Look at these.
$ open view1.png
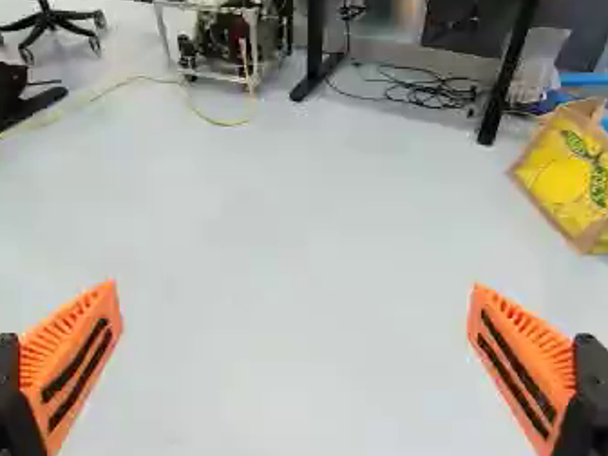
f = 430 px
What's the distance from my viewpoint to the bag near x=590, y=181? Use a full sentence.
The bag near x=590, y=181 has a depth from the camera of 4.4 ft.
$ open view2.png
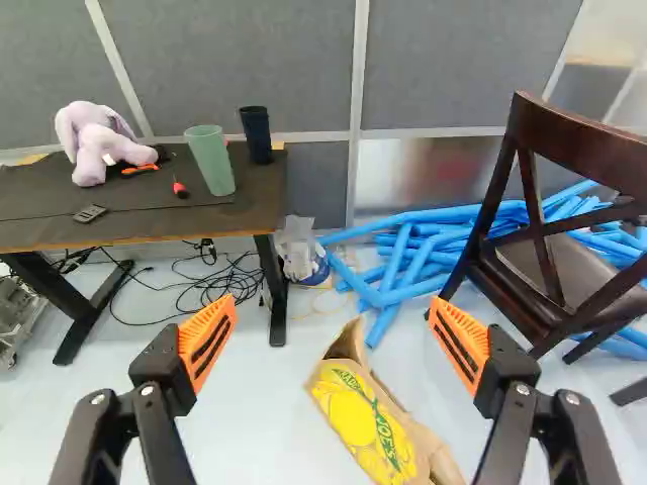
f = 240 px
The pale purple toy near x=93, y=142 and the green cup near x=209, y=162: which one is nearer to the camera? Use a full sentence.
Between the pale purple toy near x=93, y=142 and the green cup near x=209, y=162, the lens is nearest to the green cup.
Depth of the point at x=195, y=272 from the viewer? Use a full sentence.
The point at x=195, y=272 appears at a camera distance of 4.3 ft.
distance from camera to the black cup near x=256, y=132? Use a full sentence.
The image puts the black cup near x=256, y=132 at a depth of 2.4 ft.
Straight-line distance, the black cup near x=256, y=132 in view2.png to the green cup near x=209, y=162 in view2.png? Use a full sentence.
From the black cup near x=256, y=132 in view2.png to the green cup near x=209, y=162 in view2.png it is 0.7 ft.
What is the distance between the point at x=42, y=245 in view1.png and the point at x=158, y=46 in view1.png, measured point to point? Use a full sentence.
Between the point at x=42, y=245 in view1.png and the point at x=158, y=46 in view1.png, the distance is 5.3 ft.
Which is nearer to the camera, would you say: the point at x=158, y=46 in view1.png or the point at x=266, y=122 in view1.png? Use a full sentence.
Between the point at x=158, y=46 in view1.png and the point at x=266, y=122 in view1.png, the one more in the foreground is the point at x=266, y=122 in view1.png.
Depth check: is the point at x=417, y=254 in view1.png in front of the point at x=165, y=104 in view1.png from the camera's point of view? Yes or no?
yes
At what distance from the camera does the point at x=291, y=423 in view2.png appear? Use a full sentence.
The point at x=291, y=423 in view2.png is at a depth of 2.7 ft.
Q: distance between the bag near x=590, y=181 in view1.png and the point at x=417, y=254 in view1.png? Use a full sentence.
The point at x=417, y=254 in view1.png lies at a distance from the bag near x=590, y=181 in view1.png of about 1.9 ft.
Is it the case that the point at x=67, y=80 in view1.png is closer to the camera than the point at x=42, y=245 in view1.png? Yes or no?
no
